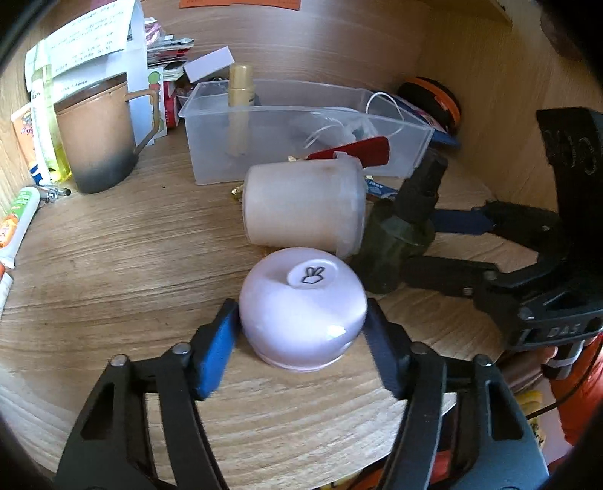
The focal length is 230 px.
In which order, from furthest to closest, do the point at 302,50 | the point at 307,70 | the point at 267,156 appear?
1. the point at 307,70
2. the point at 302,50
3. the point at 267,156

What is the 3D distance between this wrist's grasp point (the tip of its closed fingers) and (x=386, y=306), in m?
0.059

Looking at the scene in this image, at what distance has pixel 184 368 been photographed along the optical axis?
6.2 centimetres

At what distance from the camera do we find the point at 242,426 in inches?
3.34

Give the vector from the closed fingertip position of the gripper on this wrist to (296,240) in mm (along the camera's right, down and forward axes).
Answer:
(-3, -37, 3)

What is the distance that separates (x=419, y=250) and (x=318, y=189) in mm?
65

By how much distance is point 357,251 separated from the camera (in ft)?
0.445

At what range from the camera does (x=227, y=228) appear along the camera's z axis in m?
0.170

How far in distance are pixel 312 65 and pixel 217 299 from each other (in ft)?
1.473

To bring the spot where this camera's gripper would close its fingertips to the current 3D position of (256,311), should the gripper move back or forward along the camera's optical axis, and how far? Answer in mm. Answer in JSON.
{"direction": "back", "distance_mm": 38}

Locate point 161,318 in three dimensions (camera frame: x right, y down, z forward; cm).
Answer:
(-8.3, 4.3, 11.5)

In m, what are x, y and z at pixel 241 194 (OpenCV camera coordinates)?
(-0.053, -0.044, 0.194)

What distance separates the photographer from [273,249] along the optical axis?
0.163 metres

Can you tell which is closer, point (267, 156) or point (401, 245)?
point (401, 245)

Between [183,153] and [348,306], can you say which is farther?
[183,153]

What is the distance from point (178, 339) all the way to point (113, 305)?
55mm

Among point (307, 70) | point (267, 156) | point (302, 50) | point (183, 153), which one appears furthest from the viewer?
point (307, 70)

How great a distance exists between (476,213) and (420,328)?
9.5cm

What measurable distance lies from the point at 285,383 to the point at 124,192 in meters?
0.225

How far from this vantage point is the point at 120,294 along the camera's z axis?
0.383ft

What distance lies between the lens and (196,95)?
0.197 m

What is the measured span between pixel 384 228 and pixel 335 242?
2.8 cm

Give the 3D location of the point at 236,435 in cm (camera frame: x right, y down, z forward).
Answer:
(-3.1, 9.2, 8.1)

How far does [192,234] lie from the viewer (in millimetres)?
161

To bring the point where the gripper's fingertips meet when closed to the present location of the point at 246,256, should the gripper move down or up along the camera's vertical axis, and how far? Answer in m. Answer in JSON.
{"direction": "up", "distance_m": 0.027}

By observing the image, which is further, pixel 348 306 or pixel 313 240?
pixel 313 240

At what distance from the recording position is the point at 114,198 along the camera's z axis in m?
0.174
